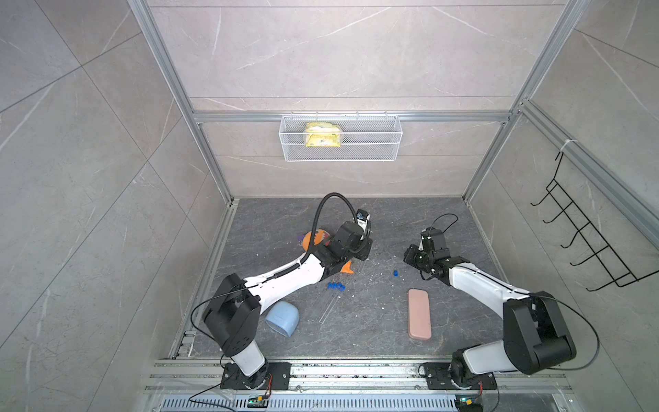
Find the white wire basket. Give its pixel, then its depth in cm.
(381, 140), 90.3 cm
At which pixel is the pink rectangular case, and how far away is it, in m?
(418, 304), 0.871 m
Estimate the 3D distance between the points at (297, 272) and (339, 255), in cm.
13.8
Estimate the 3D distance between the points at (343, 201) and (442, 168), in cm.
67.4
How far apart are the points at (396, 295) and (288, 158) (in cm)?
66.0
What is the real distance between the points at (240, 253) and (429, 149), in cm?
91.1
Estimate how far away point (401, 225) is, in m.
1.131
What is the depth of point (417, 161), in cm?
111.3
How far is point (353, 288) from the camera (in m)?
0.935
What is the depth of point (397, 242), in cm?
106.8
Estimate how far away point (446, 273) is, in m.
0.644
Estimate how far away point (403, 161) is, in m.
1.109
